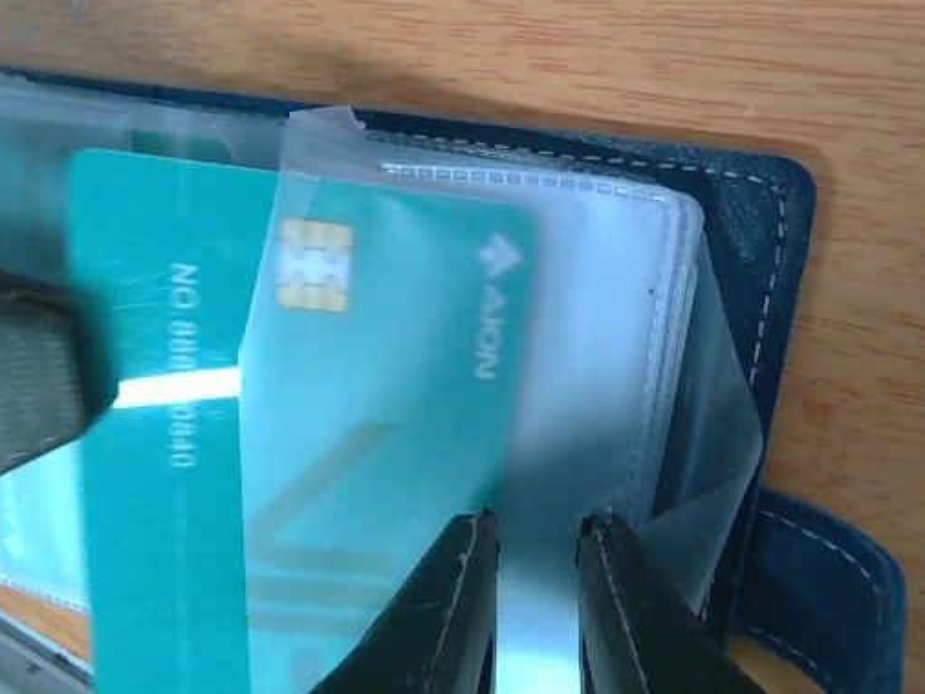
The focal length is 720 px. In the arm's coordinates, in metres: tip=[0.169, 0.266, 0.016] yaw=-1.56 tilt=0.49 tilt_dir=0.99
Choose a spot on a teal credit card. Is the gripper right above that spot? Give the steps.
Teal credit card: pixel (315, 339)
Spot straight below the gripper: (537, 553)
Offset right in the picture ≈ -0.028 m
Offset up in the picture ≈ 0.028 m
Picture right, in the arm's axes = (cos(yaw), sin(yaw)) = (cos(-1.56), sin(-1.56)) = (0.011, -1.000)
Picture up, in the arm's axes = (-sin(yaw), cos(yaw)) = (1.000, 0.011)
Move = offset right * picture right + offset up * picture up = -0.028 * (0.011, -1.000) + 0.028 * (1.000, 0.011) = (0.028, 0.028) m
Goal = tip + move = (0.169, 0.266) + (0.028, 0.028) = (0.197, 0.294) m
Distance to move = sqrt(0.028^2 + 0.028^2) = 0.040 m
Lined up (within 0.02 m)? 0.040 >= 0.02, so no
